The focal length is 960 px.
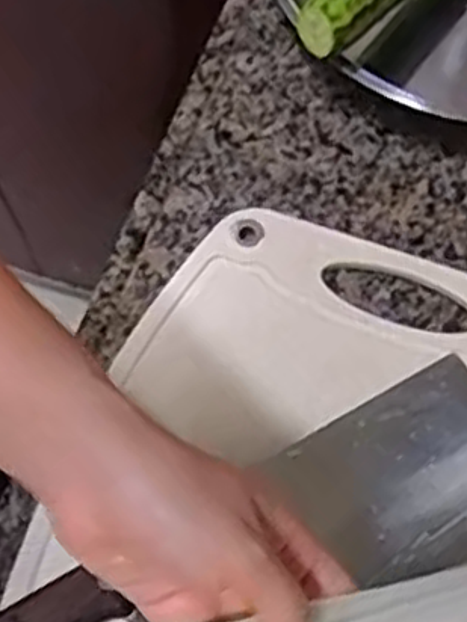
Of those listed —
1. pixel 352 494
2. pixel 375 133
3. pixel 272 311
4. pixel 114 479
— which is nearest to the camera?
pixel 114 479

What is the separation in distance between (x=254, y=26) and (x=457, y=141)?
0.494 ft

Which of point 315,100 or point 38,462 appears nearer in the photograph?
point 38,462

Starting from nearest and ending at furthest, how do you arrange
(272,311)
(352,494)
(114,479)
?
(114,479) → (352,494) → (272,311)

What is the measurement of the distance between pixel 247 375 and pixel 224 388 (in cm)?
1.4

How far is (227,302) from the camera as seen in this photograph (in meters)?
0.529

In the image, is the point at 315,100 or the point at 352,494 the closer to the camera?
the point at 352,494

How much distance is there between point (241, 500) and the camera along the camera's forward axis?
0.352 m

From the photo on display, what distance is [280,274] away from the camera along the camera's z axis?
53.2 centimetres

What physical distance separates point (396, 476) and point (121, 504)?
0.173 meters

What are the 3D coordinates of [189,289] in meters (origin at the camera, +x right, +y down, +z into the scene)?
(-0.024, -0.012, 0.535)

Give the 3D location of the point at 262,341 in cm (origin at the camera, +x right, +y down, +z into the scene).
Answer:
(1.6, 1.7, 51.6)

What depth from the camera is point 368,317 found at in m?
0.519

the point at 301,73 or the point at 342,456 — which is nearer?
the point at 342,456

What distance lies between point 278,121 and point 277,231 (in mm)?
83

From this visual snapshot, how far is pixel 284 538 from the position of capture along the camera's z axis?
0.368m

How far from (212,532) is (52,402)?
7.6 cm

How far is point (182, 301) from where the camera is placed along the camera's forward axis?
1.746 ft

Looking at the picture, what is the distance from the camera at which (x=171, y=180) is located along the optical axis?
1.861 ft

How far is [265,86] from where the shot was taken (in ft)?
1.958

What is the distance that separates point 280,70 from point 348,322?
0.596 feet

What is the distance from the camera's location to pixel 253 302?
52.7 cm

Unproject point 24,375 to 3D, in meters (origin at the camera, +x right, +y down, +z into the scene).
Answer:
(-0.076, 0.024, 0.357)
